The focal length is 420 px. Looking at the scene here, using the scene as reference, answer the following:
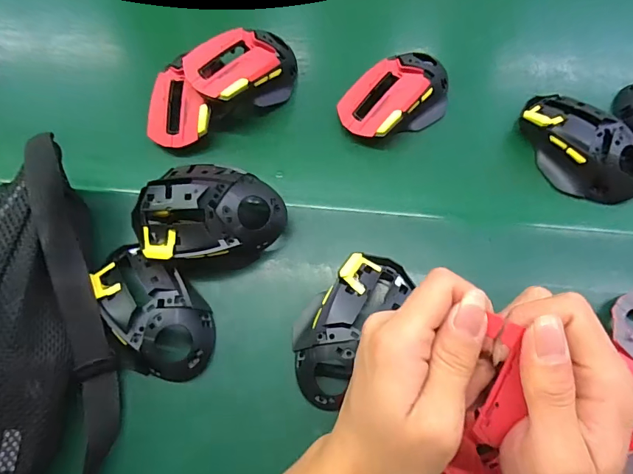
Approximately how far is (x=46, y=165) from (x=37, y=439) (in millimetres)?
192

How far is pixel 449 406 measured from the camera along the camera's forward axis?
188 millimetres

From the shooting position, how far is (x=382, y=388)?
0.20 metres

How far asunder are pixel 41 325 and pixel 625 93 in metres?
0.52

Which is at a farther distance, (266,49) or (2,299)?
(266,49)

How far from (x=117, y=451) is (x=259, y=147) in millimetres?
275

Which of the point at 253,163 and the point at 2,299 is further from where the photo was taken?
the point at 253,163

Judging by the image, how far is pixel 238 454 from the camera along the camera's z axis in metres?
0.31

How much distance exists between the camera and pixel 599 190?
358mm

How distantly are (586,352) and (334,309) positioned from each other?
16.0 centimetres

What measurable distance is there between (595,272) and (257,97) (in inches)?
12.88

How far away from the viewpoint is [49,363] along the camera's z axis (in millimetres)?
295

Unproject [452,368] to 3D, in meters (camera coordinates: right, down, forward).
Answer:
(0.063, 0.061, 0.195)

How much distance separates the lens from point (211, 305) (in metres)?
0.34

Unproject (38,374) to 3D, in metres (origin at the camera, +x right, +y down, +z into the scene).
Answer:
(-0.191, 0.094, 0.291)

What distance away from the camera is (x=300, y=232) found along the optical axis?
1.183 feet

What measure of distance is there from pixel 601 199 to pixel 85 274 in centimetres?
42.3

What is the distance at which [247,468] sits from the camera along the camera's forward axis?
0.31m

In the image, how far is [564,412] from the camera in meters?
0.18

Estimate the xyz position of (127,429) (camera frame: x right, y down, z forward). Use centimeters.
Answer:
(-14.0, 14.3, 31.4)

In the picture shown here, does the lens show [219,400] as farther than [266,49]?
No
